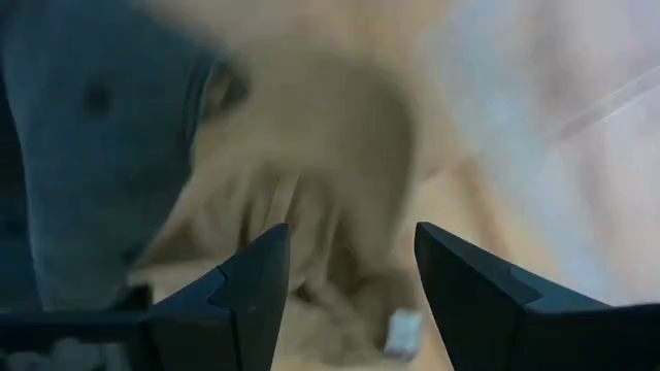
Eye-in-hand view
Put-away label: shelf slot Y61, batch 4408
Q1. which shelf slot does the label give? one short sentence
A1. The label gives shelf slot Y61.

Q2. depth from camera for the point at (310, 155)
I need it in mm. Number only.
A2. 261

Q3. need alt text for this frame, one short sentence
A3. Blurry wrist-camera view of two black gripper jaws above a crumpled tan fabric item, with dark blue material on the left.

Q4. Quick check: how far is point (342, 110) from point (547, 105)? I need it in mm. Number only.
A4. 165

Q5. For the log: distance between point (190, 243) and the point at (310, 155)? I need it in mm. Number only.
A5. 111

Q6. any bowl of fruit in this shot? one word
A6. No

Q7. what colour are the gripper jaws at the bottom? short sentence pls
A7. The gripper jaws are black.

